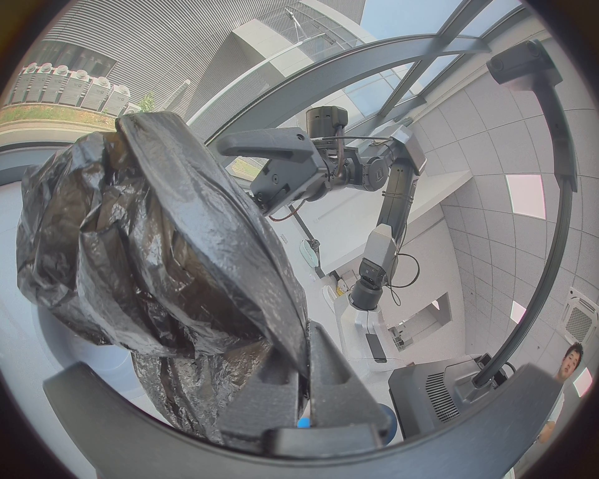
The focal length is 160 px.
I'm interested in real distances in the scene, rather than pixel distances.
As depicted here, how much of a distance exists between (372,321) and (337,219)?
2.755m

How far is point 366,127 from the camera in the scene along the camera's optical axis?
1.873 metres

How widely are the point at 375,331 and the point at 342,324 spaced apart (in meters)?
0.094

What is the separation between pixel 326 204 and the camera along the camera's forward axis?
3083 millimetres

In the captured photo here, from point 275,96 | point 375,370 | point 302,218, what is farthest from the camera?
point 302,218

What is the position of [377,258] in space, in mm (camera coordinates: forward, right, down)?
(413, 210, 50)

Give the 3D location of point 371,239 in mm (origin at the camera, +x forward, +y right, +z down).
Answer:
(421, 198, 1)

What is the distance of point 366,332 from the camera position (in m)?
0.357

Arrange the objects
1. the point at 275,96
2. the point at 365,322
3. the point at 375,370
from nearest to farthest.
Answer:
1. the point at 375,370
2. the point at 365,322
3. the point at 275,96

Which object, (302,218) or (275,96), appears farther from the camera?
(302,218)

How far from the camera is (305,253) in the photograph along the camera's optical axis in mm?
2125

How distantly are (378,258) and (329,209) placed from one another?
2.768 meters

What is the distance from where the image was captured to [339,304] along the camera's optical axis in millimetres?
457

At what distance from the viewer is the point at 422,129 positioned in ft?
6.551

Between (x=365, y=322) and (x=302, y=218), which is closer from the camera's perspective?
(x=365, y=322)

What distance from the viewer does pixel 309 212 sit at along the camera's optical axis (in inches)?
125.69

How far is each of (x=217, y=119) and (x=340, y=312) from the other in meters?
0.955

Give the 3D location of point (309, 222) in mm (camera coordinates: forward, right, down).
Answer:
(3219, 203, -349)

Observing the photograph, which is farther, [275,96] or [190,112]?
[275,96]

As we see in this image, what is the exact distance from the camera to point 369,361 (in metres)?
0.272

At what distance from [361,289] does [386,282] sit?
7.5 centimetres

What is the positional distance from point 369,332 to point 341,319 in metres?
0.082

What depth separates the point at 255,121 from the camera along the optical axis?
26.40 inches
